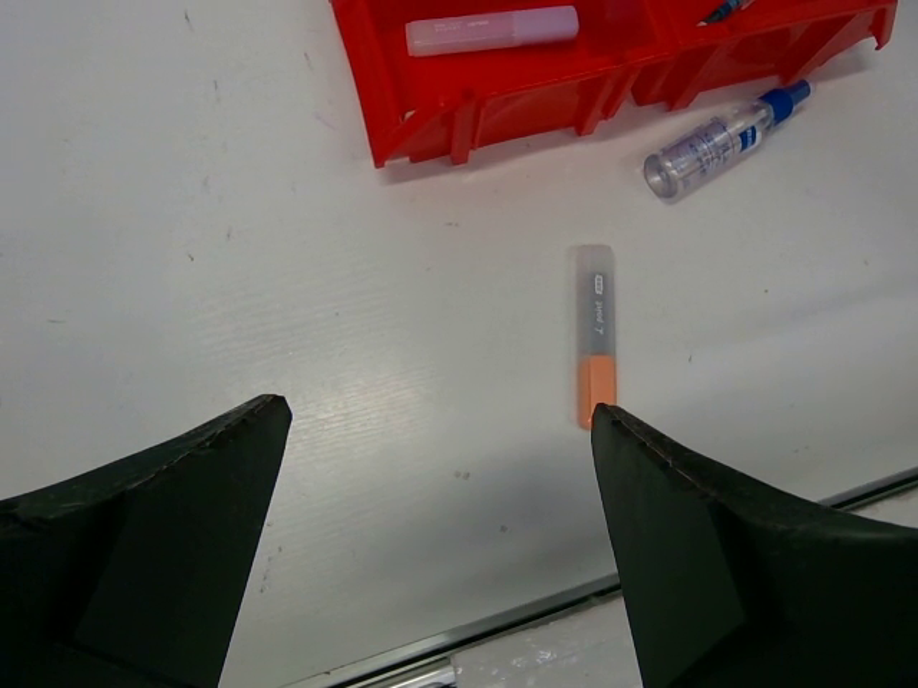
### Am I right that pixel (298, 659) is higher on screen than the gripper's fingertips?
No

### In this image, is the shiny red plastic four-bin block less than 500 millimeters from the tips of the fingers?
Yes

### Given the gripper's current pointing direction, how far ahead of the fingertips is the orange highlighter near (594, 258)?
Approximately 195 millimeters

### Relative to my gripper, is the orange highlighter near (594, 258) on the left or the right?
Right

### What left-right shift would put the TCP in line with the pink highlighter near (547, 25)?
62 millimeters to the right

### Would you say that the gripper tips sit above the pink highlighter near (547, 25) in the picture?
No

